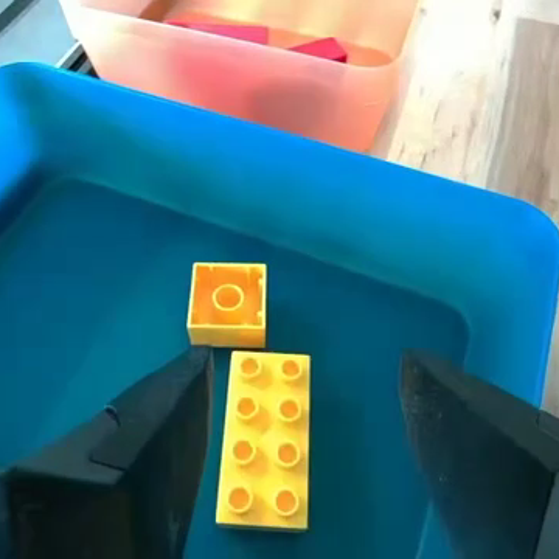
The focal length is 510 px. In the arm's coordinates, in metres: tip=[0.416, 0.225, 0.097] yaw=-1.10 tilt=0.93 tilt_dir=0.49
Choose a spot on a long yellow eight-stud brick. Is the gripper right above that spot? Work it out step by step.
Long yellow eight-stud brick: pixel (266, 438)
Going straight down, the gripper lands at: (306, 467)
Gap right in the picture ≈ -0.014 m
Gap up in the picture ≈ 0.009 m
Picture right, in the arm's axes = (cos(yaw), sin(yaw)) = (cos(-1.10), sin(-1.10)) = (0.454, -0.891)
Picture up, in the arm's axes = (-sin(yaw), cos(yaw)) = (0.891, 0.454)
Move = gap right × picture right + gap up × picture up = -0.014 × (0.454, -0.891) + 0.009 × (0.891, 0.454) = (0.002, 0.017) m
Target = tip + move = (0.416, 0.225) + (0.002, 0.017) = (0.418, 0.242) m
Distance to move = √(0.002² + 0.017²) = 0.017 m
Lined up (within 0.02 m)? 0.017 < 0.02, so yes
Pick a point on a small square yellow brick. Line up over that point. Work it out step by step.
Small square yellow brick: pixel (229, 303)
Going straight down, the gripper lands at: (306, 467)
Gap right in the picture ≈ -0.030 m
Gap up in the picture ≈ 0.068 m
Picture right, in the arm's axes = (cos(yaw), sin(yaw)) = (cos(-1.10), sin(-1.10)) = (0.454, -0.891)
Picture up, in the arm's axes = (-sin(yaw), cos(yaw)) = (0.891, 0.454)
Move = gap right × picture right + gap up × picture up = -0.030 × (0.454, -0.891) + 0.068 × (0.891, 0.454) = (0.047, 0.058) m
Target = tip + move = (0.416, 0.225) + (0.047, 0.058) = (0.463, 0.283) m
Distance to move = √(0.047² + 0.058²) = 0.075 m
Lined up before the move (within 0.02 m)? 0.075 ≥ 0.02, so no
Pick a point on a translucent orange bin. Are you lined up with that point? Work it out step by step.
Translucent orange bin: pixel (233, 70)
Going straight down, the gripper lands at: (306, 467)
Gap right in the picture ≈ -0.030 m
Gap up in the picture ≈ 0.182 m
Picture right, in the arm's axes = (cos(yaw), sin(yaw)) = (cos(-1.10), sin(-1.10)) = (0.454, -0.891)
Picture up, in the arm's axes = (-sin(yaw), cos(yaw)) = (0.891, 0.454)
Move = gap right × picture right + gap up × picture up = -0.030 × (0.454, -0.891) + 0.182 × (0.891, 0.454) = (0.149, 0.109) m
Target = tip + move = (0.416, 0.225) + (0.149, 0.109) = (0.565, 0.334) m
Distance to move = √(0.149² + 0.109²) = 0.185 m
Lined up (within 0.02 m)? 0.185 ≥ 0.02, so no
